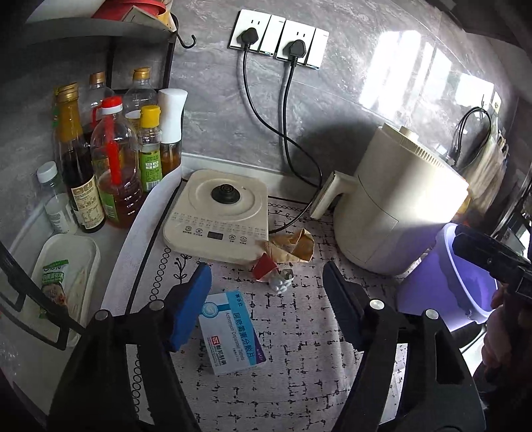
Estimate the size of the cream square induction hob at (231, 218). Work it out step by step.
True span: about 17.3 cm
Edge pixels: (171, 208), (268, 225)
Span in pixels = sqrt((268 - 171)^2 + (225 - 208)^2) = 98 px
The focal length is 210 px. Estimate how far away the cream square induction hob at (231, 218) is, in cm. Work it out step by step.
Distance from the camera = focal length * true span / span in pixels = 210 * 17.3 / 98 = 37.1 cm
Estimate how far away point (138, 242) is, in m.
0.28
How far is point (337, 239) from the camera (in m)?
0.40
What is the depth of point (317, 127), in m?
0.41
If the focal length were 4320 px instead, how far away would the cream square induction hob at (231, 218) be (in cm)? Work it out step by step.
Distance from the camera = focal length * true span / span in pixels = 4320 * 17.3 / 98 = 762.6 cm
